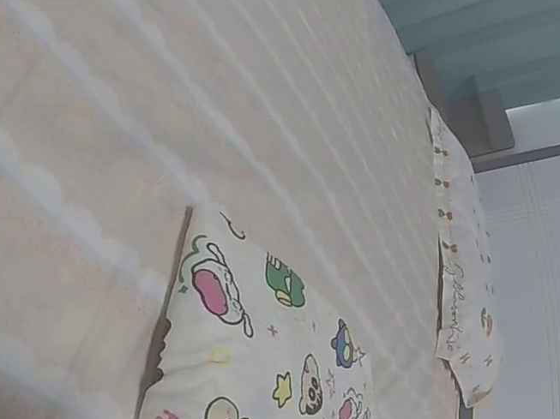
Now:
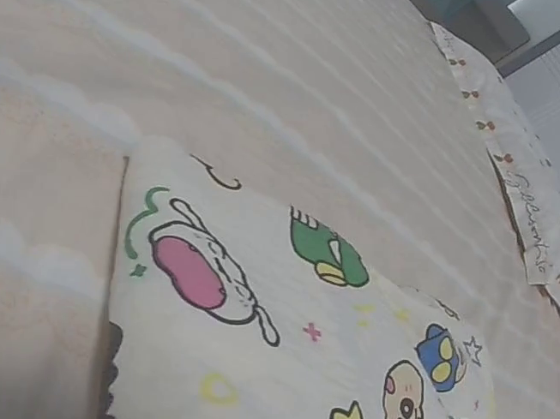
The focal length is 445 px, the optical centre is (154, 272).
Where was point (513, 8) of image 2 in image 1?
[509, 113]
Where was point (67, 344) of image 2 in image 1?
[147, 328]
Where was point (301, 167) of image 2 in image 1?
[293, 237]
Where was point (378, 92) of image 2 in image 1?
[364, 176]
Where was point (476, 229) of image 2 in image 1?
[404, 302]
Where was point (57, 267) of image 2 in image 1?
[152, 283]
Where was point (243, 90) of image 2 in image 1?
[272, 171]
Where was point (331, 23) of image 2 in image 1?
[347, 108]
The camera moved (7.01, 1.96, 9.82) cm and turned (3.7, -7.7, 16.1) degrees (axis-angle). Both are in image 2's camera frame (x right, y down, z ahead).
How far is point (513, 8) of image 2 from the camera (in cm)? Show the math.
Same point in image 1: (509, 113)
Lens distortion: too large to triangulate
Depth by eye ≈ 117.3 cm
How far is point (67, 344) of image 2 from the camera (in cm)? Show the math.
Same point in image 1: (147, 328)
Lens distortion: small
Corrected for the turn = (147, 328) rotated by (-3.7, 7.7, -16.1) degrees = (227, 349)
Disparity in x = 227 - 67 = 160 px
Pixels from centre = 227 - 154 = 73 px
Depth = (focal length · move right - pixels from centre · move ahead) / disparity = (445 · 7.01 - 73 · 9.82) / 160 = (3119.45 - 716.86) / 160 = 2402.59 / 160 = 15.0 cm
